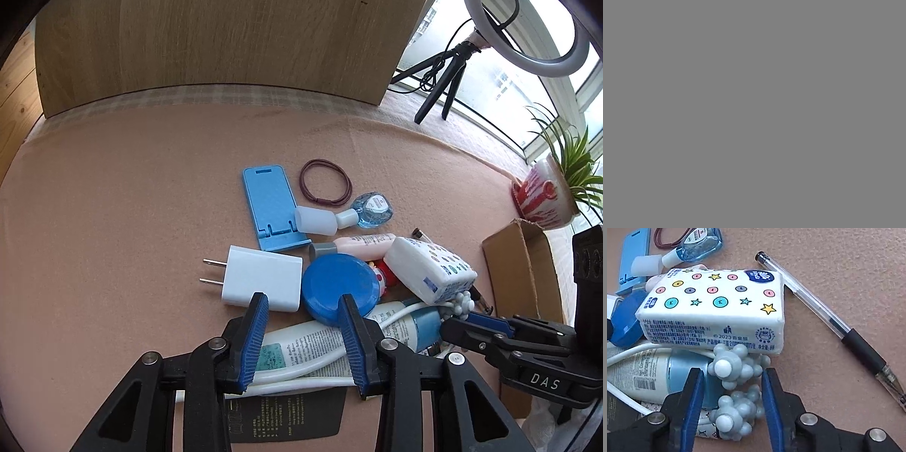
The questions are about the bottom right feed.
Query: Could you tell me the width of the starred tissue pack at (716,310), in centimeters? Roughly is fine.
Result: My estimate is 5 centimeters.
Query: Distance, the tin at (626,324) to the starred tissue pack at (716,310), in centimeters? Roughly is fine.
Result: Best guess: 9 centimeters.
